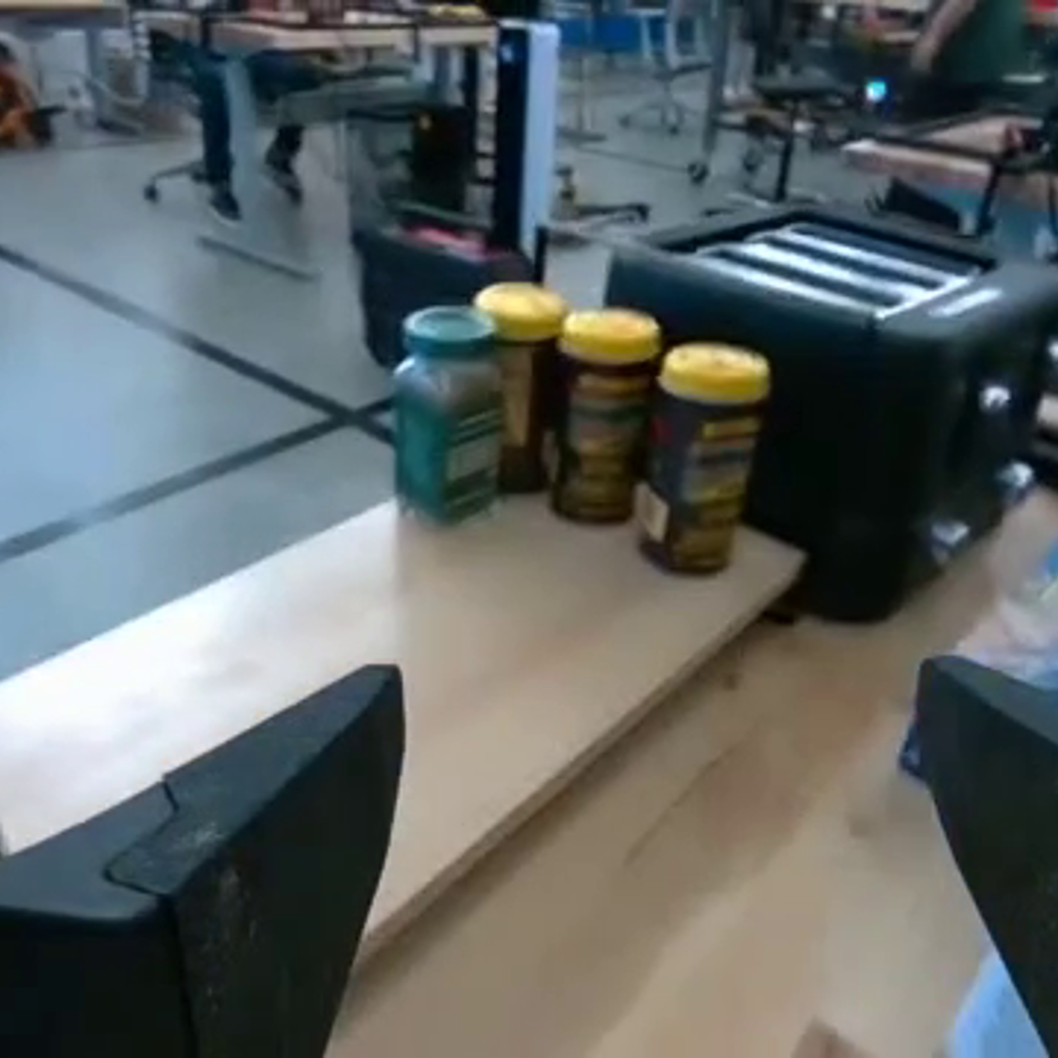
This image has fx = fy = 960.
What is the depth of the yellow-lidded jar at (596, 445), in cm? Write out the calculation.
Real span ≈ 11.3 cm
Endpoints: (587, 522), (614, 309)
Span in the image = √((614 − 587)² + (522 − 309)²) = 215 px
Depth = focal length × real span ÷ span in the image = 960 × 11.3 ÷ 215 = 50.5 cm
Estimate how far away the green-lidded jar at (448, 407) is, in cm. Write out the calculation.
Real span ≈ 11.1 cm
Endpoints: (448, 307), (448, 524)
Span in the image = 524 − 307 = 217 px
Depth = focal length × real span ÷ span in the image = 960 × 11.1 ÷ 217 = 49.1 cm
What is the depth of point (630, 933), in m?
0.360
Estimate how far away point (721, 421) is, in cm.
44.4
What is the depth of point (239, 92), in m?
3.708
